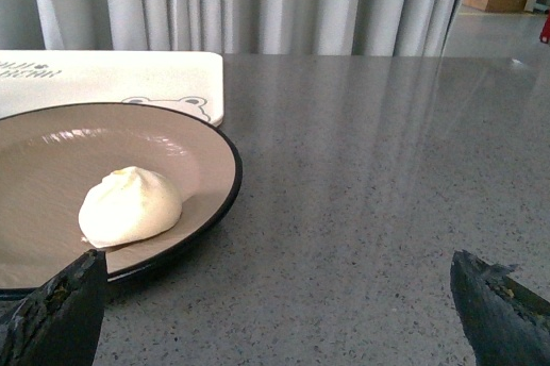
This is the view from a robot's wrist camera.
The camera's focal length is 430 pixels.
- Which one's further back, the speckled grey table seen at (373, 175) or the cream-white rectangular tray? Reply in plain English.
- The cream-white rectangular tray is deeper.
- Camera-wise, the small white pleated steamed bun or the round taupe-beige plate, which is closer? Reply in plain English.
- the small white pleated steamed bun
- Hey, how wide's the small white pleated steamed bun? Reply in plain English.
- Approximately 6.0cm.
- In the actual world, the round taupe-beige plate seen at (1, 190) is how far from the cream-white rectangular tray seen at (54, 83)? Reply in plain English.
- approx 30.2cm
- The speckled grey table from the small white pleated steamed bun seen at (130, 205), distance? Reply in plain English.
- It comes to 24.0cm.
